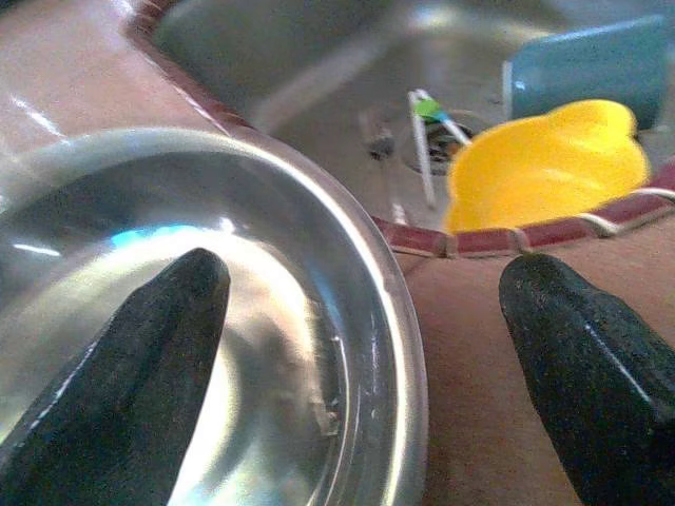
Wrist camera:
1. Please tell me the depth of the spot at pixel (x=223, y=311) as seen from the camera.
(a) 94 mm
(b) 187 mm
(a)
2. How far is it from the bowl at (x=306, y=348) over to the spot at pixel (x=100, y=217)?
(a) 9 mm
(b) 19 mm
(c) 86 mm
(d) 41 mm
(c)
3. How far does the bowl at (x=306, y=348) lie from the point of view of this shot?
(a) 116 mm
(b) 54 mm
(a)
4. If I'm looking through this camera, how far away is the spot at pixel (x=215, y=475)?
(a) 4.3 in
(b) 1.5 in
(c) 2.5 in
(a)
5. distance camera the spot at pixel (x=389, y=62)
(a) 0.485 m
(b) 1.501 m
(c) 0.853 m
(a)
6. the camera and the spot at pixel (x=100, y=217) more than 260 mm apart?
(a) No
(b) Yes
(a)
